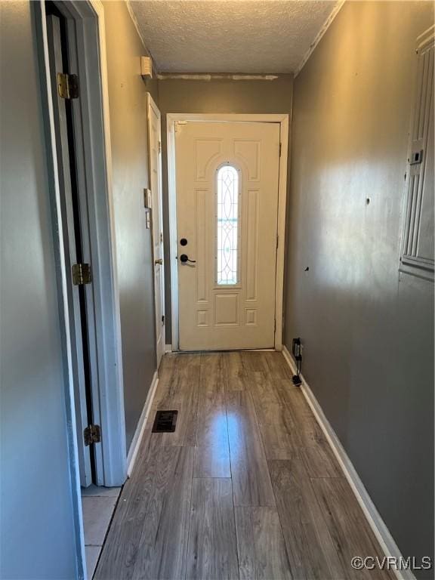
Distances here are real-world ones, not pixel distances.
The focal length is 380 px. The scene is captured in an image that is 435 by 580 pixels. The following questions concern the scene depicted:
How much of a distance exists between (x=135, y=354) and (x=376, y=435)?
4.45 feet

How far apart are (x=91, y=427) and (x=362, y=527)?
1328 millimetres

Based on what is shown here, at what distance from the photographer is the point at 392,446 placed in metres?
1.52

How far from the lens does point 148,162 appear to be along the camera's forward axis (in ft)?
9.03

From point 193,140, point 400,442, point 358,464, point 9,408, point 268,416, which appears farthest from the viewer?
point 193,140

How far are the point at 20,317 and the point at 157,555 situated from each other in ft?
4.02

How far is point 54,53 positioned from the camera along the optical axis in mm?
1540

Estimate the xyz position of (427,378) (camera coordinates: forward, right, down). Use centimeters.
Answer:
(127, 70, 29)

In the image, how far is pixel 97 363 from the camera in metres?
1.82

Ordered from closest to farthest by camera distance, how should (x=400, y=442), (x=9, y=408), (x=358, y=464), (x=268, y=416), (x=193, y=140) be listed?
(x=9, y=408), (x=400, y=442), (x=358, y=464), (x=268, y=416), (x=193, y=140)

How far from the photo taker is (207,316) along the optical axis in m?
3.68

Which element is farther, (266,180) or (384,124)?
(266,180)

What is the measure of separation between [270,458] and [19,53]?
6.93 ft

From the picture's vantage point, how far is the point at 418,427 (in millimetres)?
1331

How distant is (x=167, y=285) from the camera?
141 inches

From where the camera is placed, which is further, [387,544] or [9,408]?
[387,544]

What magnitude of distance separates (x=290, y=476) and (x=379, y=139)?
1701 mm

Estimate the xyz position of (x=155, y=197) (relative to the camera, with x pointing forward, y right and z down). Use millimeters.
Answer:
(3139, -505, -759)

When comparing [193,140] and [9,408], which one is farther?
[193,140]

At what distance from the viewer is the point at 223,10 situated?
7.19ft

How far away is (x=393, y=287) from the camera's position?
1.52 meters

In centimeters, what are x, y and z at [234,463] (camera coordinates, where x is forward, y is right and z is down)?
(212, 9, 96)

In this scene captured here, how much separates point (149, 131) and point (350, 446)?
2407mm
